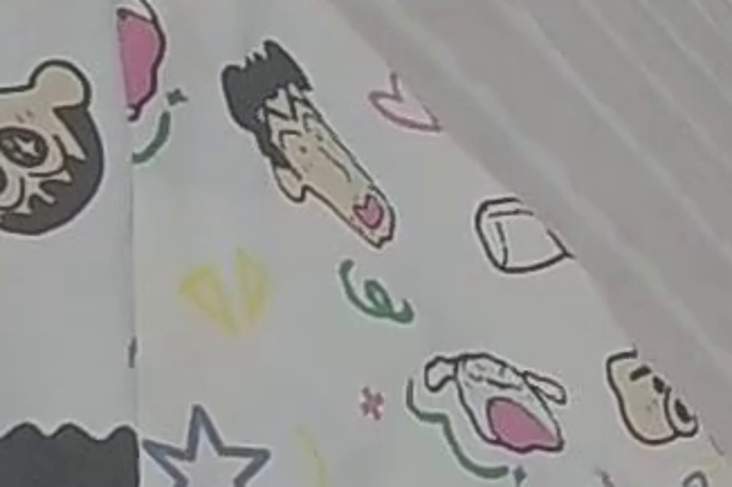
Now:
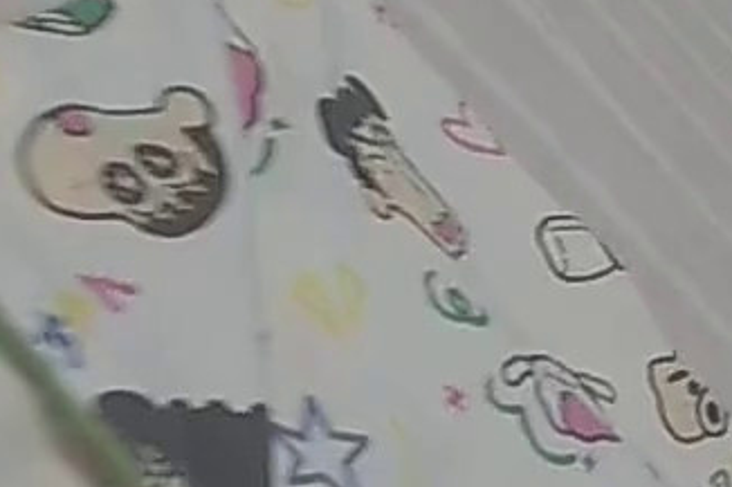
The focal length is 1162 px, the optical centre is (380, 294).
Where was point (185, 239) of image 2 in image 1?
[47, 236]
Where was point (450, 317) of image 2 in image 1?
[369, 313]
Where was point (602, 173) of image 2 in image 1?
[554, 148]
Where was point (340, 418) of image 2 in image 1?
[233, 431]
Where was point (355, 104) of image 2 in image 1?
[271, 72]
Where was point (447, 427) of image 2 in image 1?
[362, 438]
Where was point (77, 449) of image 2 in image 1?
out of view
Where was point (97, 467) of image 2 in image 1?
out of view
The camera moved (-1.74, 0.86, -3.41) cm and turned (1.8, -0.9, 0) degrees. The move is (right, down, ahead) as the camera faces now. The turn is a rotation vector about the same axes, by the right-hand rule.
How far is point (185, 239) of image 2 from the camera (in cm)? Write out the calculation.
Match in image 1: (47, 236)
Lens distortion: small
With the camera's turn undone = (47, 236) rotated by (-1.8, 0.9, 0) degrees = (67, 273)
Parallax in x = 67 - 185 = -118 px
Pixels from centre = 67 - 380 = -313 px
Depth = (focal length * move right - pixels from centre * move ahead) / parallax = (1162 * (-1.74) - (-313) * (-3.41)) / (-118) = (-2021.88 - 1067.33) / (-118) = -3089.21 / (-118) = 26.2 cm
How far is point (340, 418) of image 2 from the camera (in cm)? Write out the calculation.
Match in image 1: (233, 431)
Lens distortion: small
With the camera's turn undone = (233, 431) rotated by (-1.8, 0.9, 0) degrees = (251, 468)
Parallax in x = 251 - 340 = -89 px
Pixels from centre = 251 - 380 = -129 px
Depth = (focal length * move right - pixels from centre * move ahead) / parallax = (1162 * (-1.74) - (-129) * (-3.41)) / (-89) = (-2021.88 - 439.89) / (-89) = -2461.77 / (-89) = 27.7 cm
